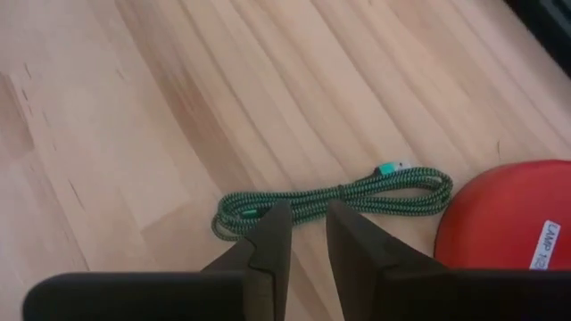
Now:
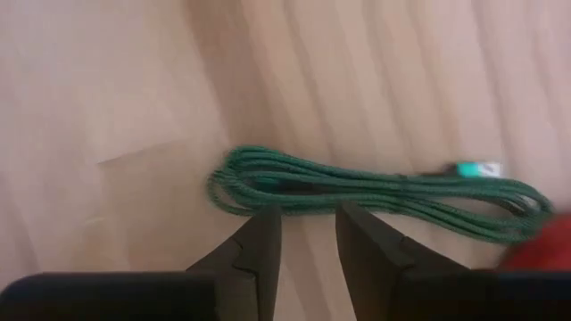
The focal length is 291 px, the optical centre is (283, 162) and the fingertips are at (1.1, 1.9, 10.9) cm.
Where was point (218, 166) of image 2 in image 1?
[217, 211]
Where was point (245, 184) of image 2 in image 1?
[236, 218]
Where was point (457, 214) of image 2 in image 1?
[388, 201]
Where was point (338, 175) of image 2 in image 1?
[297, 196]
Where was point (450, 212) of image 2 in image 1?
[382, 201]
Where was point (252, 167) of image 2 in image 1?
[238, 206]
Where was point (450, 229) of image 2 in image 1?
[388, 214]
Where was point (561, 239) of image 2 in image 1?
[468, 197]
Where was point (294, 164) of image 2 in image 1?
[266, 197]
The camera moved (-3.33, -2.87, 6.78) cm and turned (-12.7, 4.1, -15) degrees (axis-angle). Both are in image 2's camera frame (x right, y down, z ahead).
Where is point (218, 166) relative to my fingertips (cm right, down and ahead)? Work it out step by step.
Same point in image 1: (217, 211)
Lens distortion: small
Without the rotation = (217, 211) rotated by (12.7, -4.1, 15) degrees = (193, 125)
Parallax in y = 125 - 166 = -41 px
Pixels from centre = 125 - 162 = -37 px
Depth = (focal length * move down - pixels from centre * move ahead) / parallax = (291 * (-2.87) - (-37) * 6.78) / (-41) = (-835.17 - (-250.86)) / (-41) = -584.31 / (-41) = 14.3 cm
Right of the camera = (x - centre x) * depth / focal length = (218 - 283) * 14.3 / 291 = -3.2 cm
Down from the camera = (y - centre y) * depth / focal length = (166 - 162) * 14.3 / 291 = 0.2 cm
Offset = (right, down, depth) - fingertips = (-3.2, 0.2, 14.3) - (1.1, 1.9, 10.9) = (-4.3, -1.7, 3.4) cm
If I closed now, would that point be between the fingertips? no
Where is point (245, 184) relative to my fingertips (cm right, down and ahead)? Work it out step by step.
Same point in image 1: (236, 218)
Lens distortion: small
Without the rotation = (236, 218) rotated by (12.7, -4.1, 15) degrees = (211, 137)
Parallax in y = 137 - 184 = -47 px
Pixels from centre = 137 - 162 = -25 px
Depth = (focal length * move down - pixels from centre * move ahead) / parallax = (291 * (-2.87) - (-25) * 6.78) / (-47) = (-835.17 - (-169.5)) / (-47) = -665.67 / (-47) = 14.2 cm
Right of the camera = (x - centre x) * depth / focal length = (245 - 283) * 14.2 / 291 = -1.9 cm
Down from the camera = (y - centre y) * depth / focal length = (184 - 162) * 14.2 / 291 = 1.1 cm
Offset = (right, down, depth) - fingertips = (-1.9, 1.1, 14.2) - (1.1, 1.9, 10.9) = (-3.0, -0.8, 3.3) cm
If I closed now, would that point be between the fingertips? no
